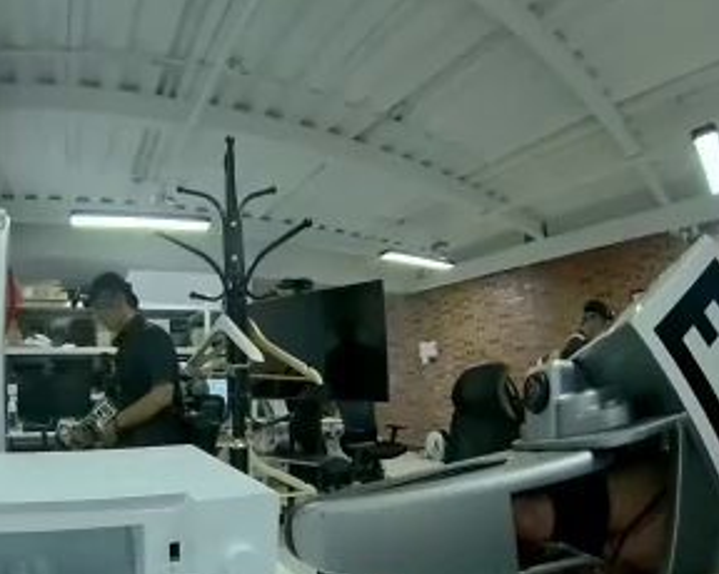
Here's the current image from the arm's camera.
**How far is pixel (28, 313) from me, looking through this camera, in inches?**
93.5 inches.

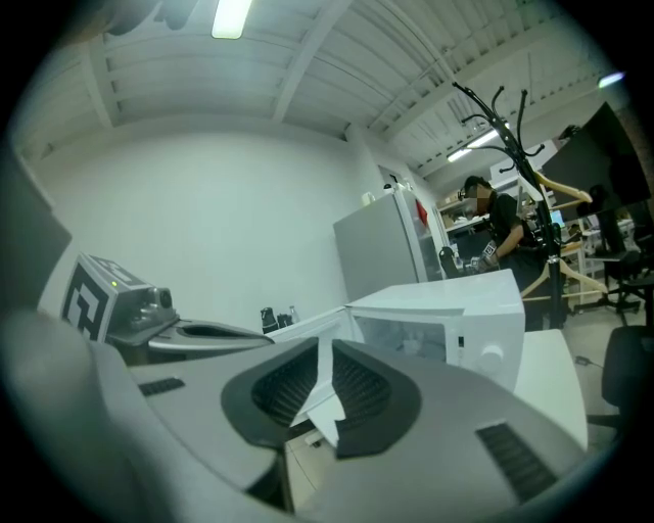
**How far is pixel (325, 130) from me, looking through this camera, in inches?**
60.7 inches.

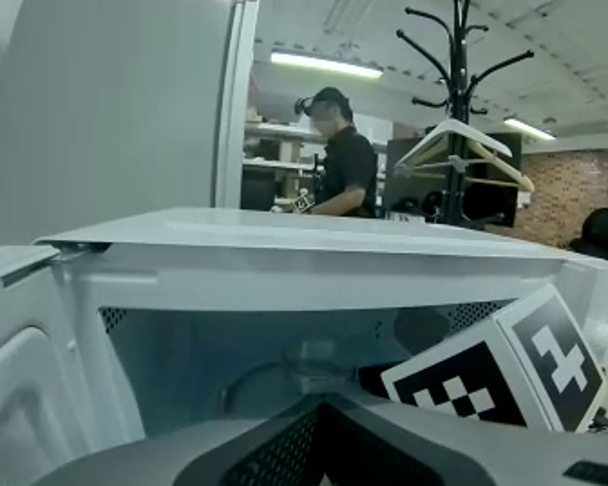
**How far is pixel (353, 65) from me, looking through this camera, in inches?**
97.1 inches.

